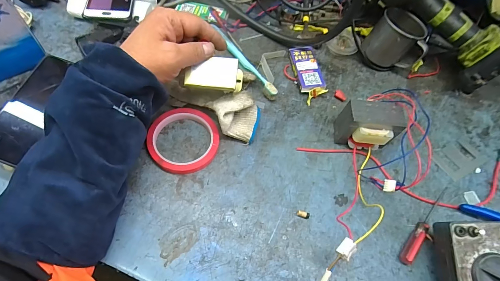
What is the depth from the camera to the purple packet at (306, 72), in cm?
43.5
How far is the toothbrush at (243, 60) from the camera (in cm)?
44.0
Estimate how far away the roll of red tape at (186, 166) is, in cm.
38.2
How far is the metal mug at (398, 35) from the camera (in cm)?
42.9
